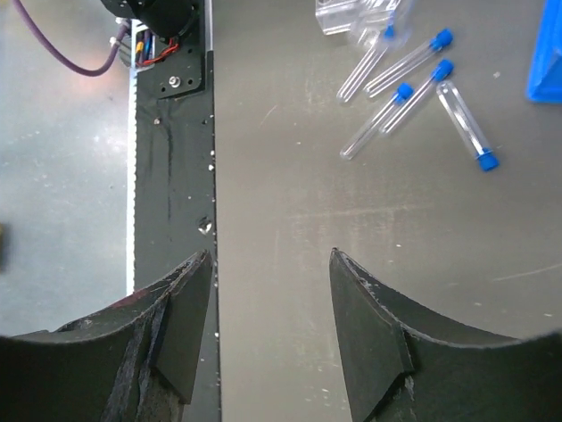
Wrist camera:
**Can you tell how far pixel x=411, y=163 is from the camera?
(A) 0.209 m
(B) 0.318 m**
(B)

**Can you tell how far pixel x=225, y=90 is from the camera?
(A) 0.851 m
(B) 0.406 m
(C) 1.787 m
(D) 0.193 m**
(B)

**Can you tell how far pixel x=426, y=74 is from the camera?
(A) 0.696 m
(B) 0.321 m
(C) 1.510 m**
(B)

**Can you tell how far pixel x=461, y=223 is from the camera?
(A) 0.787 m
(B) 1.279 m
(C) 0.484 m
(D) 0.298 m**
(D)

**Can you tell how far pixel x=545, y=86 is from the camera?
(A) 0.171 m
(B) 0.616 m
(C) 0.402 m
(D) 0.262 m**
(D)

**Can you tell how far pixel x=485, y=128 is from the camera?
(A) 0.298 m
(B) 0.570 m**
(A)

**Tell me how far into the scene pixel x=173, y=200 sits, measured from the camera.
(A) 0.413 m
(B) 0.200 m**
(A)

